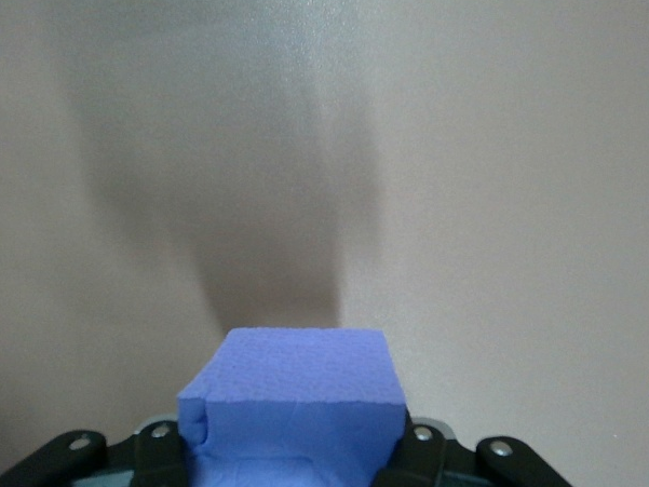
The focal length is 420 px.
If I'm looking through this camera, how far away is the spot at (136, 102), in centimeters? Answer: 20.6 centimeters.
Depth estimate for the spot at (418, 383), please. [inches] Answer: 9.2 inches.
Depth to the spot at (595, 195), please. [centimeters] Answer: 22.2 centimeters.
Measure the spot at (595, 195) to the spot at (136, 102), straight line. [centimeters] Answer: 24.3 centimeters.
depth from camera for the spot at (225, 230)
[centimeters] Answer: 21.7 centimeters.
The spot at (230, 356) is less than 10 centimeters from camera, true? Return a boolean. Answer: False
